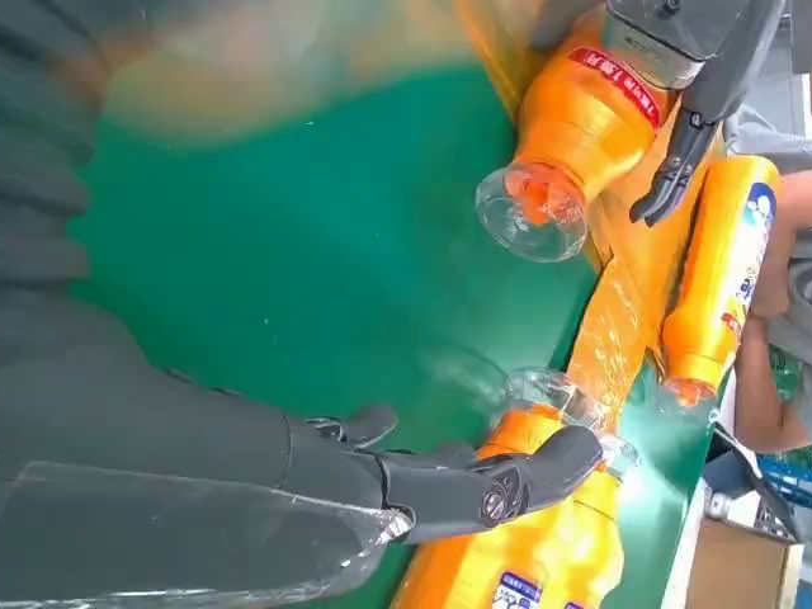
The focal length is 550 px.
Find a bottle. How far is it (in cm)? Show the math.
Position in the image: (736, 206)
Opposite edges: (681, 406), (751, 157)
Size in pixels = √((751 - 681)² + (406 - 157)²) = 259 px
Real size ≈ 27.6 cm
Distance from the camera = focal length · real size / size in pixels = 550 · 27.6 / 259 = 58.6 cm
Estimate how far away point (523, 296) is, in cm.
37.8
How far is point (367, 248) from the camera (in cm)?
26.5
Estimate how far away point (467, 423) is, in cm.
34.5
